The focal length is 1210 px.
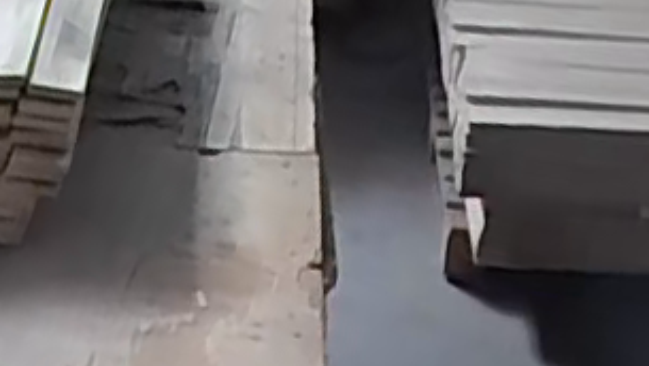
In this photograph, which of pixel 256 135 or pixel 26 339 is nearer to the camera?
pixel 26 339

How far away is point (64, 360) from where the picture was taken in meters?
1.15

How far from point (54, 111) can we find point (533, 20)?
4.510 feet

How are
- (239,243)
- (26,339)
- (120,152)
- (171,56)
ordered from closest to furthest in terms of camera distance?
(26,339), (239,243), (120,152), (171,56)

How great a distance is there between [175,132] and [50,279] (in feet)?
0.98

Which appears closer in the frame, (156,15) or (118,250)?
(118,250)

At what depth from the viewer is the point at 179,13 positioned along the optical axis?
1.71m

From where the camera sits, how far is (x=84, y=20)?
54.84 inches

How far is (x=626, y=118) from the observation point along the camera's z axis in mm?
2088

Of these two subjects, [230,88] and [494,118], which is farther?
[494,118]

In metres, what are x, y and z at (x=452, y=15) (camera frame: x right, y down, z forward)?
(0.244, -0.319, 2.298)

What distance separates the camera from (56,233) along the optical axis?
126.7 centimetres

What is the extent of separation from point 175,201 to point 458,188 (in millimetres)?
780

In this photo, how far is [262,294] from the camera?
4.057 ft

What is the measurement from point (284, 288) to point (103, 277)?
0.18 metres

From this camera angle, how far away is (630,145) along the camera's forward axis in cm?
202.8

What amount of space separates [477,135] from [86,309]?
0.97 m

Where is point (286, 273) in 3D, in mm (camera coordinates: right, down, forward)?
(-39, 93, 1266)

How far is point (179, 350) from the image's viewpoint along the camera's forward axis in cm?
116.6

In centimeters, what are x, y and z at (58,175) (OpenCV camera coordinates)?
(-26.8, -0.8, 123.6)

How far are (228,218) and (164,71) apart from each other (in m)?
0.34

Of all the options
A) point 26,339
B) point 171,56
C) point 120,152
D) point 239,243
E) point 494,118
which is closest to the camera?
point 26,339

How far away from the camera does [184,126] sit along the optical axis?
1.50m
